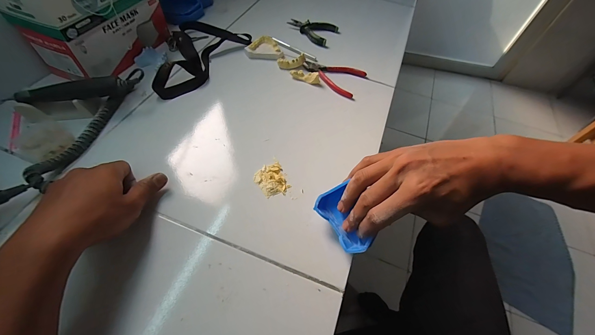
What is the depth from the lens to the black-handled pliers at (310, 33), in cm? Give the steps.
Edge pixels: (286, 23), (338, 31)
Real span across the view ≈ 12.4 cm
Apparent span = sqrt((338 - 286)^2 + (31 - 23)^2) = 53 px
Focal length ≈ 260 px
Depth = focal length * real span / apparent span = 260 * 12.4 / 53 = 60.8 cm
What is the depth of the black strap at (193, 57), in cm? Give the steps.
Edge pixels: (164, 100), (240, 33)
Real span across the view ≈ 19.9 cm
Apparent span = sqrt((240 - 164)^2 + (100 - 33)^2) = 101 px
Depth = focal length * real span / apparent span = 260 * 19.9 / 101 = 51.2 cm
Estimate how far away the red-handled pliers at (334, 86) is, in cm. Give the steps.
Edge pixels: (303, 64), (366, 77)
Real span across the view ≈ 12.9 cm
Apparent span = sqrt((366 - 303)^2 + (77 - 64)^2) = 64 px
Depth = focal length * real span / apparent span = 260 * 12.9 / 64 = 52.4 cm
